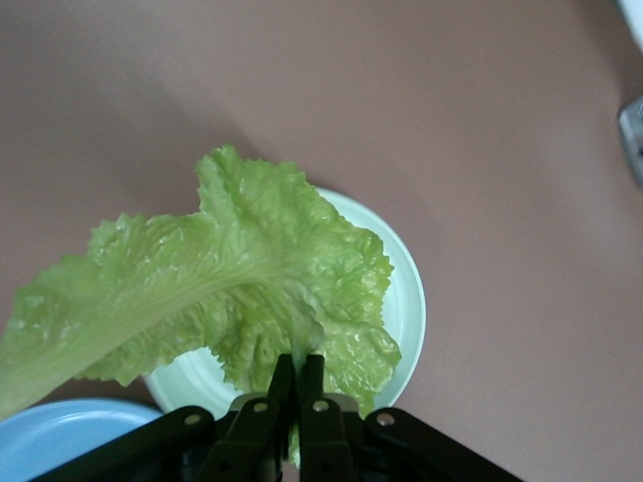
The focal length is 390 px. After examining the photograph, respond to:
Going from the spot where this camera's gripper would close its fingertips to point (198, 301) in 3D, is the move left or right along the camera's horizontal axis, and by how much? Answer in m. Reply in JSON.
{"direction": "left", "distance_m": 0.040}

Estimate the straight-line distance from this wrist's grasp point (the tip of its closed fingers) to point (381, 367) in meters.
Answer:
0.037

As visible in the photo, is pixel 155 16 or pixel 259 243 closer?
pixel 259 243

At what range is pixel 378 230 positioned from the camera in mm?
269

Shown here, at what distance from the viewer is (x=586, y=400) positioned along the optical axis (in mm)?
364

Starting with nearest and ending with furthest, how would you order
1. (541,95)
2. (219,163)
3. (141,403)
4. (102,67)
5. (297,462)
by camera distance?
(297,462), (219,163), (102,67), (141,403), (541,95)

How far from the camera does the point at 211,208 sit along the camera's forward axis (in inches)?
5.89

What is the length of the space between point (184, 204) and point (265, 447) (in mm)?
204

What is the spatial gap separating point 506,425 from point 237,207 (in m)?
0.333

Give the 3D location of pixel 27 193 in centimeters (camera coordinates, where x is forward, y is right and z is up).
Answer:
(24.6, -18.9, 3.3)

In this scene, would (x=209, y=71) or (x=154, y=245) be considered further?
(x=209, y=71)

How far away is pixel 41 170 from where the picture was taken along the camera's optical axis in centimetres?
24.5

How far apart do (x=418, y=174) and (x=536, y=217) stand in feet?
0.369

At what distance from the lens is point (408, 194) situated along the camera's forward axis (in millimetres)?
297

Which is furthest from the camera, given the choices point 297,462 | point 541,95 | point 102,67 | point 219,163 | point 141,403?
point 541,95

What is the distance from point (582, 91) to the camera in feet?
1.027

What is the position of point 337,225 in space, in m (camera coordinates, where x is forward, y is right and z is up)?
(0.166, 0.005, 0.008)

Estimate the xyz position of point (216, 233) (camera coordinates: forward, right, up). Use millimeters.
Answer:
(147, -41, 4)

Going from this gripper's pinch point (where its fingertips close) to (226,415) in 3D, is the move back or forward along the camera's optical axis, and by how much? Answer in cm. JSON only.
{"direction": "back", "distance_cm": 4.3}

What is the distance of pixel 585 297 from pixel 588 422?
0.125 m

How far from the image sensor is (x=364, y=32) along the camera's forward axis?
0.891 ft

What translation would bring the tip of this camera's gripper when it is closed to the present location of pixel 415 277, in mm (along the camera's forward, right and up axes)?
(113, 75, 39)

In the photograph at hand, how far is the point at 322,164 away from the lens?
280mm

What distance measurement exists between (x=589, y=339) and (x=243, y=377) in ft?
1.110

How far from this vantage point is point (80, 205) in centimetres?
25.3

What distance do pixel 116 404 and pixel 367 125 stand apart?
262mm

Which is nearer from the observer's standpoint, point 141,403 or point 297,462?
point 297,462
